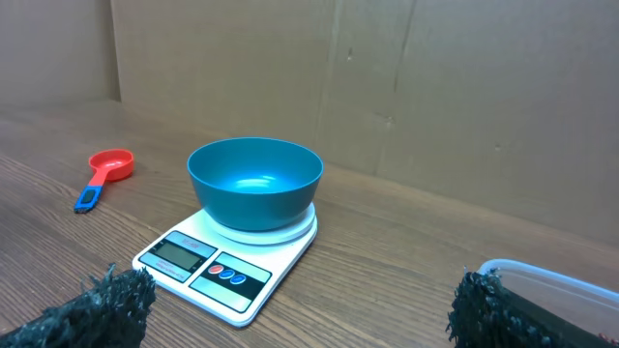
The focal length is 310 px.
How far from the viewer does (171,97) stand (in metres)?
0.85

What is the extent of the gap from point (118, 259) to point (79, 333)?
34.4 centimetres

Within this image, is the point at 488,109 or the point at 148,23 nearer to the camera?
the point at 488,109

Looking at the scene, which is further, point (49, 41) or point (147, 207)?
point (49, 41)

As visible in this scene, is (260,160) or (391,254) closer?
(391,254)

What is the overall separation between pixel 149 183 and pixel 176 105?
1.292 feet

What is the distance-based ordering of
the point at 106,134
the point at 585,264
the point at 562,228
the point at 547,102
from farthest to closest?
the point at 106,134 > the point at 562,228 > the point at 547,102 > the point at 585,264

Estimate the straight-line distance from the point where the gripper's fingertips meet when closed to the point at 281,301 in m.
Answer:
0.25

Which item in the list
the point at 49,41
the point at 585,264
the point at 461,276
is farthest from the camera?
the point at 49,41

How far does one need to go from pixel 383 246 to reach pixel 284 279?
15.2cm

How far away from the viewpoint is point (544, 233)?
507mm

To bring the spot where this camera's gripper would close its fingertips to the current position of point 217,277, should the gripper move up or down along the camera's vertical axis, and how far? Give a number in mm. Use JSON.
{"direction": "down", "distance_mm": 74}

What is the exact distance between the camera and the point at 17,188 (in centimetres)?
47.0

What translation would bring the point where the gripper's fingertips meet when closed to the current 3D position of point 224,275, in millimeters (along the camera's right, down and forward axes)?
(-85, 72, 232)

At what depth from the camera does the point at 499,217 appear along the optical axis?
21.38 inches

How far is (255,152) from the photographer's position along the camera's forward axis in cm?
46.8

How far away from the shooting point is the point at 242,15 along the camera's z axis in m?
0.68

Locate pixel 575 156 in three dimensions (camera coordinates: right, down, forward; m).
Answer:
(0.420, -0.026, 0.485)

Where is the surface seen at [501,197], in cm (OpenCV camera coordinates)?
(34.5, 4.4, 55.2)

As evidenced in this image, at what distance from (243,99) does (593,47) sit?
0.63 m

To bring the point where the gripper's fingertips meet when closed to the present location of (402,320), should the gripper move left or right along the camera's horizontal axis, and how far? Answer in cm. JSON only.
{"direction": "right", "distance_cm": 9.9}

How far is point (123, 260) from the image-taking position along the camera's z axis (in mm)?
357

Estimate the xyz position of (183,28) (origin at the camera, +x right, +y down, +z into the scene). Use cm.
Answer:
(-30.0, -35.1, 75.8)

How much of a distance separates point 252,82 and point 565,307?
0.65 metres

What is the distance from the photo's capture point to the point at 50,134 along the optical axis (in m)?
0.67

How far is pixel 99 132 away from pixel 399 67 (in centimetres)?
66.3

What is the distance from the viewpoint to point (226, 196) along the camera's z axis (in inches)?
12.79
